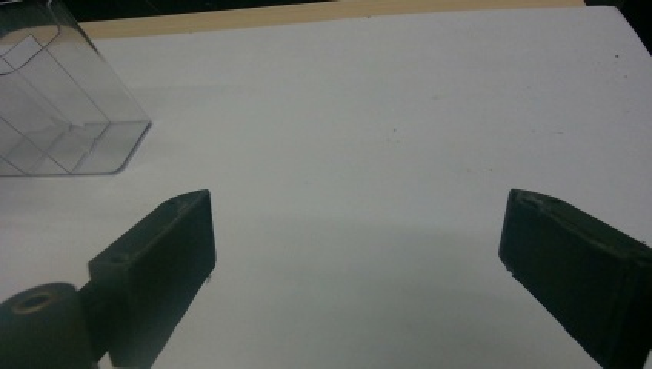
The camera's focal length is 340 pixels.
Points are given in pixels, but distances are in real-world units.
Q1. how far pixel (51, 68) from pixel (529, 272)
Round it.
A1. 25cm

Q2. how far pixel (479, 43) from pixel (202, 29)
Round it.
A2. 33cm

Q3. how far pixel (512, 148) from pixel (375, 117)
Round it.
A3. 9cm

